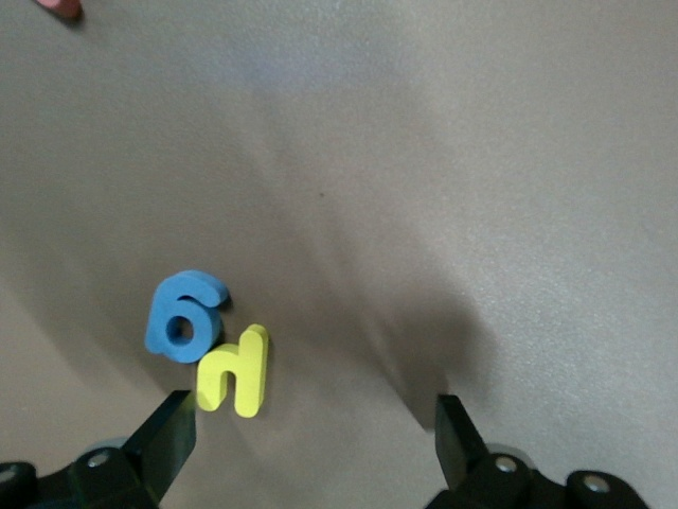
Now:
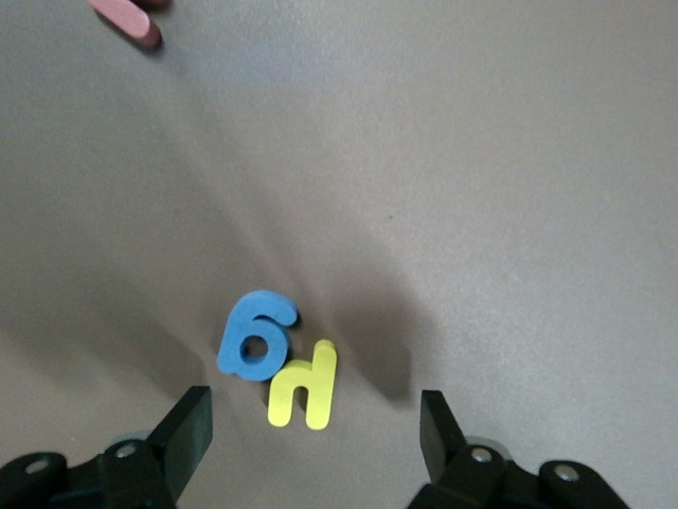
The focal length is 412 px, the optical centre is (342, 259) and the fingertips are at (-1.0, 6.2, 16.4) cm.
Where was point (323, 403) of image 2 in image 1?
[252, 390]
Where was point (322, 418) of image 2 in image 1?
[252, 406]
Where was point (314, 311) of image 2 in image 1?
[246, 293]
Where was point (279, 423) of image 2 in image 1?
[208, 408]
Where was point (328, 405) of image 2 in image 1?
[257, 393]
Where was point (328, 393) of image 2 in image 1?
[257, 381]
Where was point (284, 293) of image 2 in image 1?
[214, 273]
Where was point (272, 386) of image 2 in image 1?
[200, 369]
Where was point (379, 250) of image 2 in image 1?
[316, 236]
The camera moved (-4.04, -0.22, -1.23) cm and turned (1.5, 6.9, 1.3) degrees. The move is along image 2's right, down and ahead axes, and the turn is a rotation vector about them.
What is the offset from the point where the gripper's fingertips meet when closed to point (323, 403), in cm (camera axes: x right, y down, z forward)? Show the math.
Same point in image 1: (252, 390)
Lens distortion: small
Without the rotation = (252, 390) rotated by (-1.5, -6.9, -1.3) degrees = (201, 409)
Disparity in x = 201 − 323 = -122 px
Pixels from centre = 201 − 342 = -141 px
Depth = (focal length × move right − pixels from centre × move ahead) ÷ disparity = (412 × (-4.04) − (-141) × (-1.23)) ÷ (-122) = (-1664.48 − 173.43) ÷ (-122) = -1837.91 ÷ (-122) = 15.1 cm
Right of the camera = (x − centre x) × depth ÷ focal length = (323 − 342) × 15.1 ÷ 412 = -0.7 cm
Down from the camera = (y − centre y) × depth ÷ focal length = (403 − 259) × 15.1 ÷ 412 = 5.3 cm
Offset = (right, down, depth) − fingertips = (-0.7, 5.3, 15.1) − (-1.0, 6.2, 16.4) = (0.3, -0.9, -1.3) cm
Between the fingers? maybe
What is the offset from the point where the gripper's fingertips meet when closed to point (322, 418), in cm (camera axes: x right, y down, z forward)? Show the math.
Same point in image 1: (252, 406)
Lens distortion: small
Without the rotation = (252, 406) rotated by (-1.5, -6.9, -1.3) degrees = (201, 426)
Disparity in x = 201 − 322 = -121 px
Pixels from centre = 201 − 342 = -141 px
Depth = (focal length × move right − pixels from centre × move ahead) ÷ disparity = (412 × (-4.04) − (-141) × (-1.23)) ÷ (-121) = (-1664.48 − 173.43) ÷ (-121) = -1837.91 ÷ (-121) = 15.2 cm
Right of the camera = (x − centre x) × depth ÷ focal length = (322 − 342) × 15.2 ÷ 412 = -0.7 cm
Down from the camera = (y − centre y) × depth ÷ focal length = (418 − 259) × 15.2 ÷ 412 = 5.9 cm
Offset = (right, down, depth) − fingertips = (-0.7, 5.9, 15.2) − (-1.0, 6.2, 16.4) = (0.3, -0.3, -1.2) cm
Between the fingers? yes
